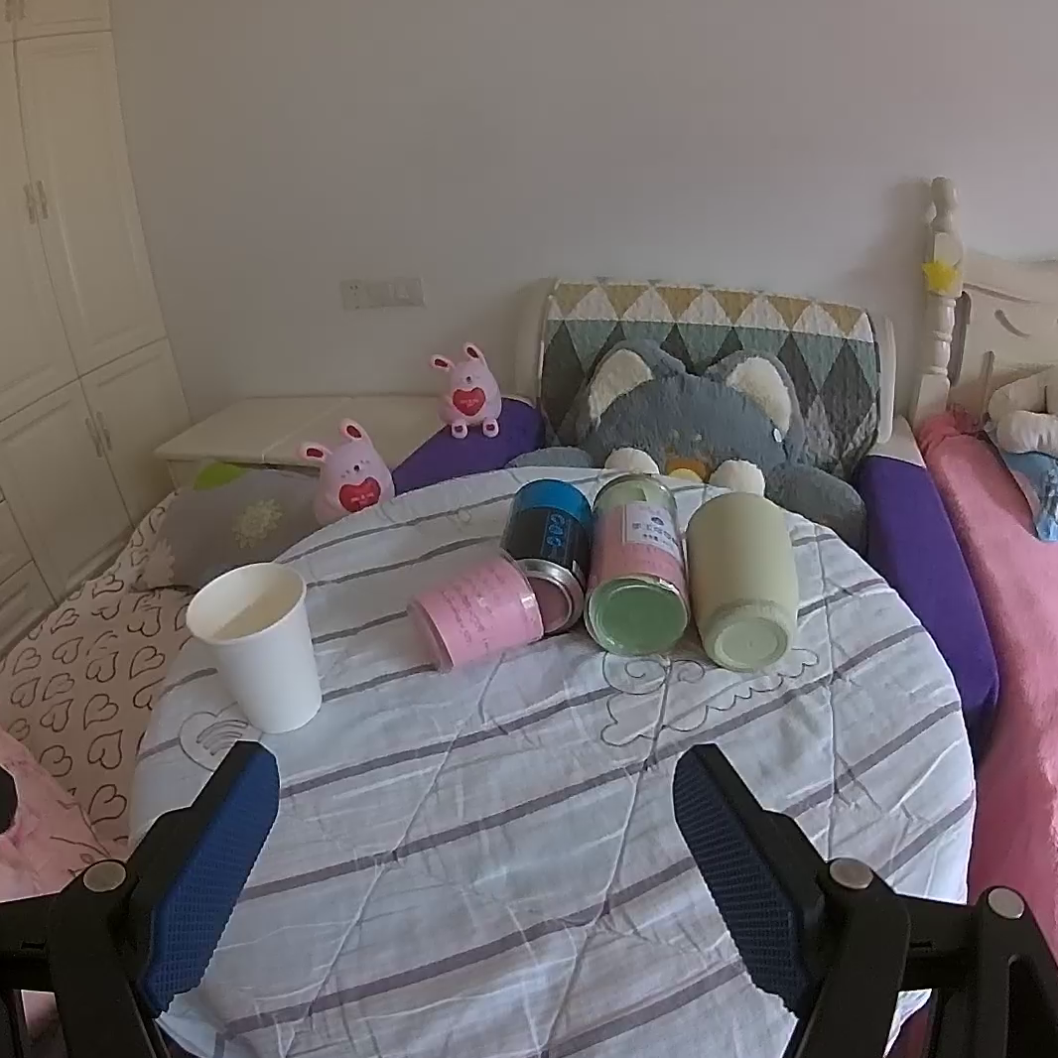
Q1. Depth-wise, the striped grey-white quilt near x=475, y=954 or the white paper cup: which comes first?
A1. The striped grey-white quilt

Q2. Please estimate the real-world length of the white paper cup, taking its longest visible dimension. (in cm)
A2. 10.3 centimetres

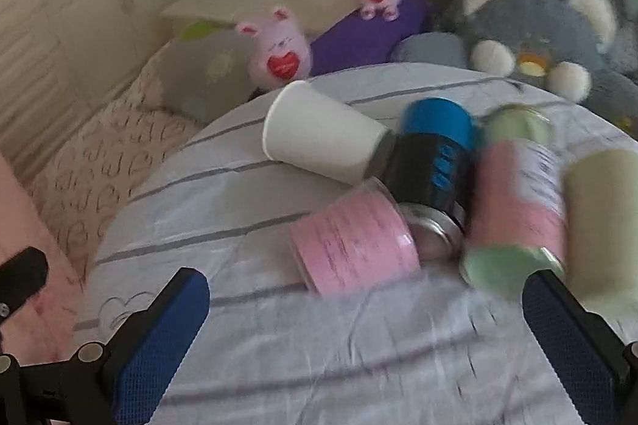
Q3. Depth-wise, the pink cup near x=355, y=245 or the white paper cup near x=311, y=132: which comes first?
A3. The pink cup

